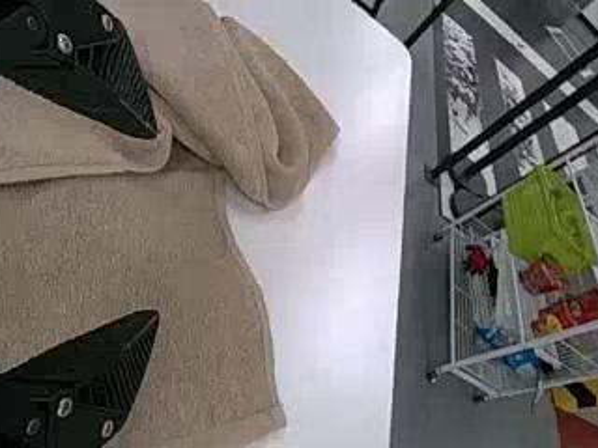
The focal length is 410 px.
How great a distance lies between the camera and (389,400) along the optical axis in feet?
1.07

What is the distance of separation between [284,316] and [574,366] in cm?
132.8

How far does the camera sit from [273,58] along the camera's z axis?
0.42m

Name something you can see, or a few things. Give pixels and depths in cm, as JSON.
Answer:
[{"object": "towel", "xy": [144, 252], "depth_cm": 28.2}]

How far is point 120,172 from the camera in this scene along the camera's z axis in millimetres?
301

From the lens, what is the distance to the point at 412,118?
2378 mm

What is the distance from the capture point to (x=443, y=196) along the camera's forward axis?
2128 mm

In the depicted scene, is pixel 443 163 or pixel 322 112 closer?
pixel 322 112

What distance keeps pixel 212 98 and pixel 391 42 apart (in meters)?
0.47

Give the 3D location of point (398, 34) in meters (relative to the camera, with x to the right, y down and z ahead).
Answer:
(0.739, -1.401, 2.950)

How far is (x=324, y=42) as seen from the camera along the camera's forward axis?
55.5 centimetres

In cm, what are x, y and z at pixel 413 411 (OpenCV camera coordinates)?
(38.8, 63.4, 135.2)

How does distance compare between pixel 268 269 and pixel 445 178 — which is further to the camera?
pixel 445 178

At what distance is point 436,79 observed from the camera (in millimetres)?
2863

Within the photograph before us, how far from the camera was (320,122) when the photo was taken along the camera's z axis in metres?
0.42

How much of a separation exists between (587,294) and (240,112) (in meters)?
1.33

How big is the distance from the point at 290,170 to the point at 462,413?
4.798 ft

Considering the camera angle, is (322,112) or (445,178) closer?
(322,112)
